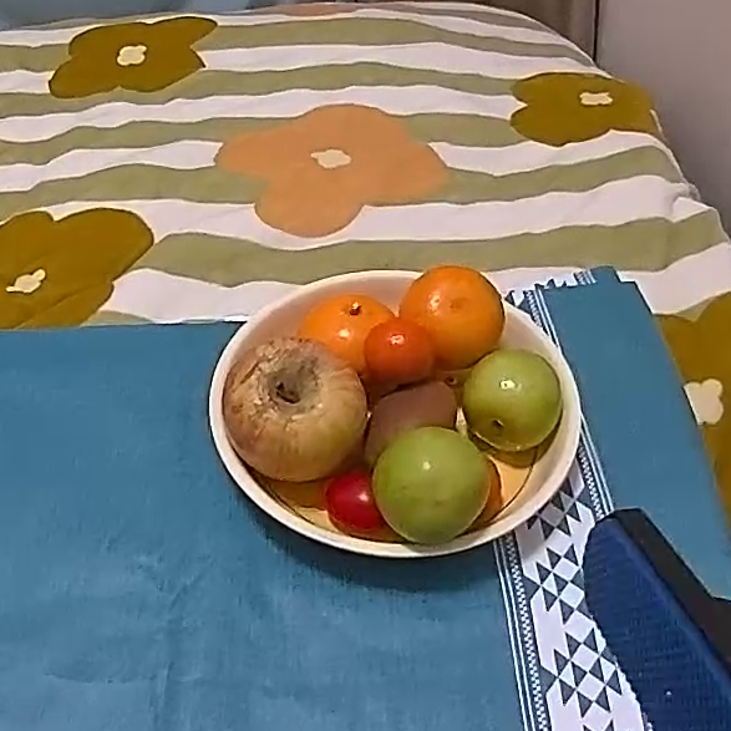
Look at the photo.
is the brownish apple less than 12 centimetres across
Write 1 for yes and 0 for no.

1

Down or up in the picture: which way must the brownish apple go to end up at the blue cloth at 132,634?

down

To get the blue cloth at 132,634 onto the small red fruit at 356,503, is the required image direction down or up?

up

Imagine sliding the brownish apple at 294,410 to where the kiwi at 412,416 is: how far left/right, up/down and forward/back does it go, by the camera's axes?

right: 5.9 centimetres, then down: 0.5 centimetres, then forward: 1.0 centimetres

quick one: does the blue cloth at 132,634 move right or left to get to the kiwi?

right

